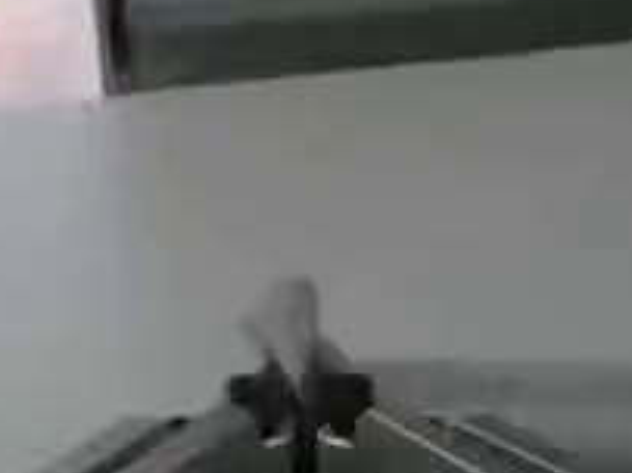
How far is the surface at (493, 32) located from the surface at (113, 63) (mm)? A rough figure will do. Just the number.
756
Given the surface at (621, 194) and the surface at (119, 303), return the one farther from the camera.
surface at (621, 194)
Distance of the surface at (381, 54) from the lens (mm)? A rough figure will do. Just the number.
1574
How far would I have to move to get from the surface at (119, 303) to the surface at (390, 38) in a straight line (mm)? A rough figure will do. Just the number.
1255
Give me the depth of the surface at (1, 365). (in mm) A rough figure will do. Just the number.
333
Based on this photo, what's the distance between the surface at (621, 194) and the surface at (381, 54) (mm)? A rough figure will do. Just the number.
1163
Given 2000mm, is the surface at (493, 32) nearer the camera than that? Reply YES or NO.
YES
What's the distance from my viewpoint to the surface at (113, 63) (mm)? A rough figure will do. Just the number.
1035
